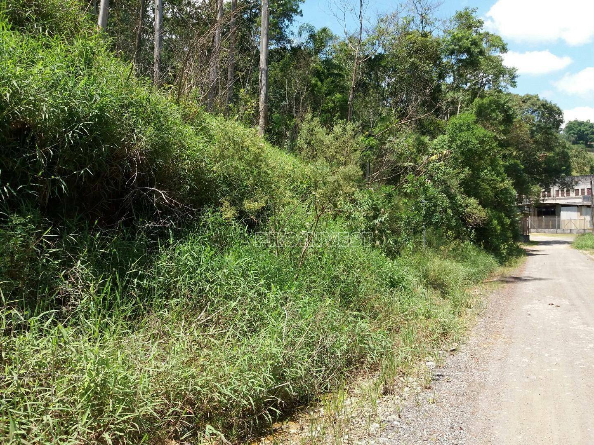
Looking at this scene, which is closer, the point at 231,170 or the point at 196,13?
the point at 231,170

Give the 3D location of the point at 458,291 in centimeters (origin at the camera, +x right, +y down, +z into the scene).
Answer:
(368, 158, 888)

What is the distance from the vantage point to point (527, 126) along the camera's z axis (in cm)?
3023

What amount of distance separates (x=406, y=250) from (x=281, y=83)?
16.1 m

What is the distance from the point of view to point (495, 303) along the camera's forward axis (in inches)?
347

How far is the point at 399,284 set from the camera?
770cm

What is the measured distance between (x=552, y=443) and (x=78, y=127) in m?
5.76

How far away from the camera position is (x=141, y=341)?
12.9ft

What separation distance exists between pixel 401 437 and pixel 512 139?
28954 mm

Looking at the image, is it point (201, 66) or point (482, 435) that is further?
point (201, 66)

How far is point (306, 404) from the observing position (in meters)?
4.27

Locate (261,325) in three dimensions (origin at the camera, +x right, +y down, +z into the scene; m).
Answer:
(-0.43, 1.25, 4.75)

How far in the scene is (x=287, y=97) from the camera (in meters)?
22.1

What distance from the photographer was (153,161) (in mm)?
5535

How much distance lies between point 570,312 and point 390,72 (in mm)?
15715

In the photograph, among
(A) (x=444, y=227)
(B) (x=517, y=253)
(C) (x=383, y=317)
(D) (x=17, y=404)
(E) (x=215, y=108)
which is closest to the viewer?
(D) (x=17, y=404)

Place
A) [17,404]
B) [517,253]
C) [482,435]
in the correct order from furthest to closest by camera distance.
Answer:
[517,253], [482,435], [17,404]

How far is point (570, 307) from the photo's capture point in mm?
8234

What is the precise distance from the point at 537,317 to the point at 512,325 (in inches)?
34.4

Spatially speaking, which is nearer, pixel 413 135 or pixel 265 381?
pixel 265 381

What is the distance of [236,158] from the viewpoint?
21.3 feet

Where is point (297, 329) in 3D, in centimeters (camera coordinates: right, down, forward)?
(0, 130, 471)

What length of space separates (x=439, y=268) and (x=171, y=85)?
7190mm
